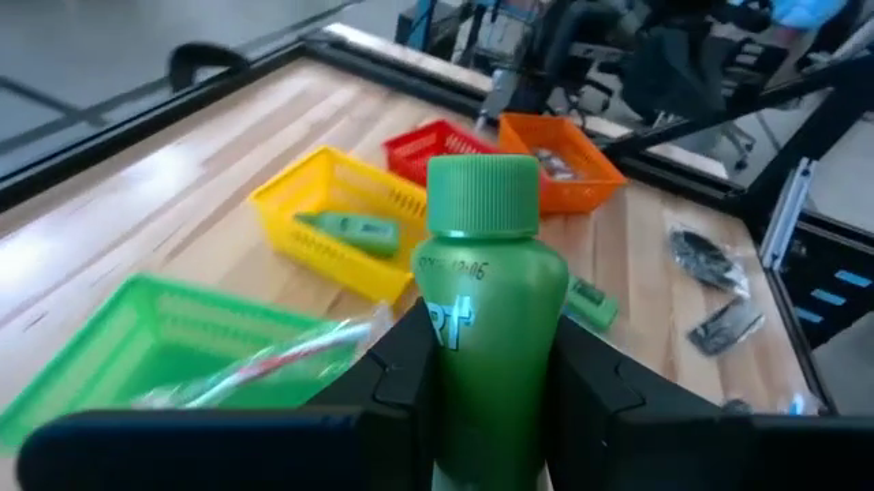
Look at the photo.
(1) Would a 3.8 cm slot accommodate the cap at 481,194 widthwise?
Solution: Yes
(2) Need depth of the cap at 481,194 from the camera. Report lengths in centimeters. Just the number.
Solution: 7.7
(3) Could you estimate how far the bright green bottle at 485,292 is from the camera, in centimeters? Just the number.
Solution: 7.5
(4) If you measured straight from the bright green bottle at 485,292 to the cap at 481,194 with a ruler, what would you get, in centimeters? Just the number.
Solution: 1.7
